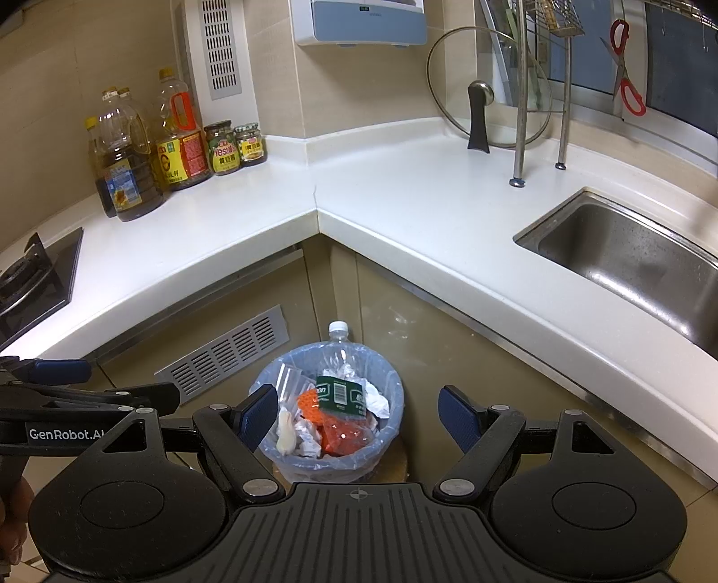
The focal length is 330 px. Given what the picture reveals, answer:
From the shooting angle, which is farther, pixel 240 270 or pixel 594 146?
pixel 594 146

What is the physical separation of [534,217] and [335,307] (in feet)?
1.183

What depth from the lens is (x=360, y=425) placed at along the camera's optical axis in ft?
1.585

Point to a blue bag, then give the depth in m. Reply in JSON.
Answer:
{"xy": [395, 399], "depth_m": 0.490}

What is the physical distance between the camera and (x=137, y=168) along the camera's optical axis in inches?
19.40

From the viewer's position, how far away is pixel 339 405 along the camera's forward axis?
0.479 metres

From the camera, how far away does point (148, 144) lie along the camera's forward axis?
20.08 inches

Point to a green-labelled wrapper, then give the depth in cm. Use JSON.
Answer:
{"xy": [341, 395], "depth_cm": 49.0}

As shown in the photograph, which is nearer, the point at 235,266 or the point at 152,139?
the point at 235,266

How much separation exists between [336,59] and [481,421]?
0.677m

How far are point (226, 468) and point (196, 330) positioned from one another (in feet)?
1.355

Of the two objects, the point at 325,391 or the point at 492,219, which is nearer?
the point at 492,219

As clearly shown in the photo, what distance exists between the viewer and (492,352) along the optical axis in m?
0.354

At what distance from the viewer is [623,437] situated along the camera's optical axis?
242mm

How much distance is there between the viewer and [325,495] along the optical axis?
0.056m

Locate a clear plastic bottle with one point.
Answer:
(340, 343)

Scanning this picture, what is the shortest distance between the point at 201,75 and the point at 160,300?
55.5 centimetres

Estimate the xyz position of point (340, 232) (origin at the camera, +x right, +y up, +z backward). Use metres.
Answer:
(-0.022, 0.106, -0.434)

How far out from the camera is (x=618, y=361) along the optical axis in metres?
0.231

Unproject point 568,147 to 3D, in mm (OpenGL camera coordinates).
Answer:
(461, 360, -560)
